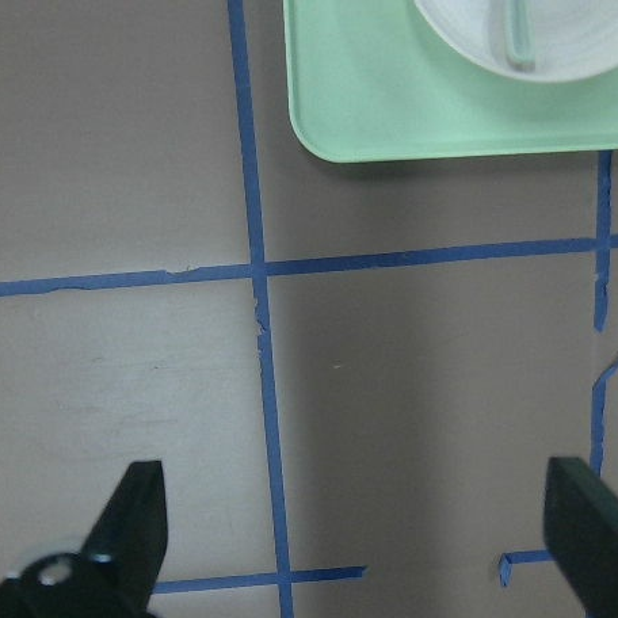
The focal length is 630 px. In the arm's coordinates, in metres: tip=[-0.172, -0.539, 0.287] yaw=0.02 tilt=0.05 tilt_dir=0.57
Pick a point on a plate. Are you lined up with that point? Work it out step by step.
Plate: at (548, 41)
Spot straight below the gripper: (315, 305)
Gap right in the picture ≈ 0.153 m
Gap up in the picture ≈ 0.170 m
Picture right, in the arm's axes = (cos(yaw), sin(yaw)) = (cos(0.02), sin(0.02)) = (1.000, 0.020)
Picture up, in the arm's axes = (-sin(yaw), cos(yaw)) = (-0.020, 1.000)
Move = gap right × picture right + gap up × picture up = 0.153 × (1.000, 0.020) + 0.170 × (-0.020, 1.000) = (0.150, 0.173) m
Goal = tip + move = (-0.172, -0.539) + (0.150, 0.173) = (-0.022, -0.366) m
Length of the move = √(0.150² + 0.173²) = 0.229 m
Lined up (within 0.02 m)? 0.229 ≥ 0.02, so no
